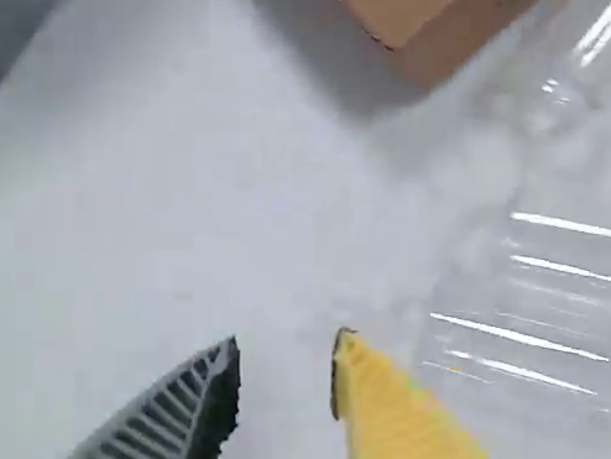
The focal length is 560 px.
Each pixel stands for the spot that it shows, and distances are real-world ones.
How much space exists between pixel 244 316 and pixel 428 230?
0.371 ft

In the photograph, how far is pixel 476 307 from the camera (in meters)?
0.255

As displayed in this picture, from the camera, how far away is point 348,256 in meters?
0.288

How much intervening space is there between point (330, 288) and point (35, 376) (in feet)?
0.789

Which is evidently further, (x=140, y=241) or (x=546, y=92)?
(x=140, y=241)

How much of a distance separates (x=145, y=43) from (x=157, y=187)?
0.340ft

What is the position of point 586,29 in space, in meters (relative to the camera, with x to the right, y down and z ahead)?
(0.121, -0.086, 0.252)

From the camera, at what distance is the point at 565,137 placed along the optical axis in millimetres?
249

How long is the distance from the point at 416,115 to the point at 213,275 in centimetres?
14.4

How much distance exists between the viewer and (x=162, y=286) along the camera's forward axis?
1.129 ft

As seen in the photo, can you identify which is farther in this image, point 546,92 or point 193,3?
point 193,3

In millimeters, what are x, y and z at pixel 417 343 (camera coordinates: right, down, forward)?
(53, 54, 265)

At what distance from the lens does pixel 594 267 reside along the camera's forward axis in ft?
0.779

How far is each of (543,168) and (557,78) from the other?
40 millimetres

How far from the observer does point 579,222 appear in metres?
0.242

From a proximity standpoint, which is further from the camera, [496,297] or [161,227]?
[161,227]

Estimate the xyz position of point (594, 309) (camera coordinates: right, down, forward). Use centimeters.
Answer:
(11.8, 3.3, 23.5)

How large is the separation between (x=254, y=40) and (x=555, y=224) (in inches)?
7.88

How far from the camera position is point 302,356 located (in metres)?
0.291

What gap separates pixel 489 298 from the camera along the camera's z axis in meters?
0.253

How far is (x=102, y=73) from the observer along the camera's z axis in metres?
0.399
